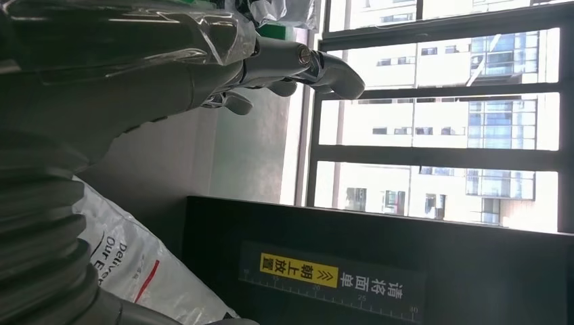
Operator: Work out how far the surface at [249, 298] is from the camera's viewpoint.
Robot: 31 cm
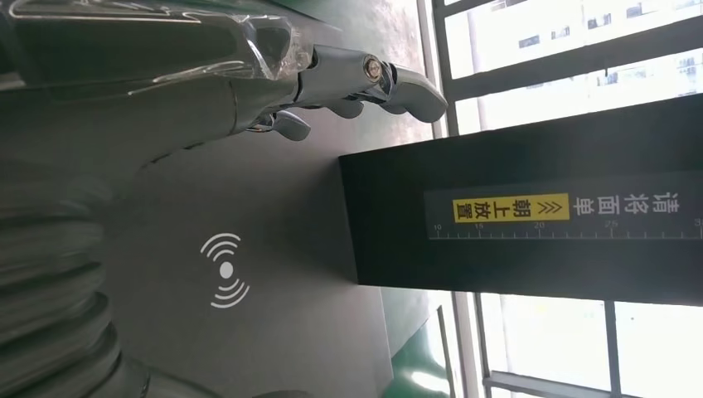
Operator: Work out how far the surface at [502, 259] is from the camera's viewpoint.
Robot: 28 cm
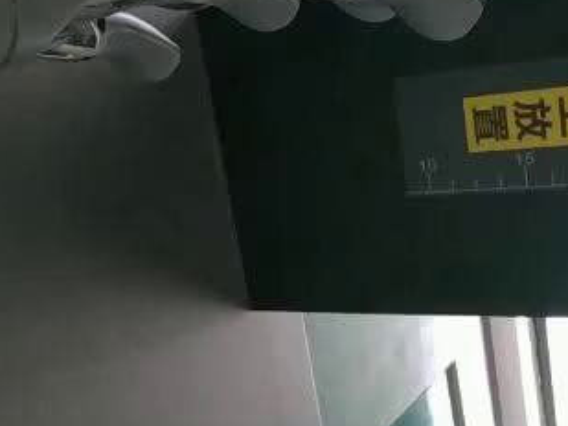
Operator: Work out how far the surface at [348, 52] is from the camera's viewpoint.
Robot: 30 cm
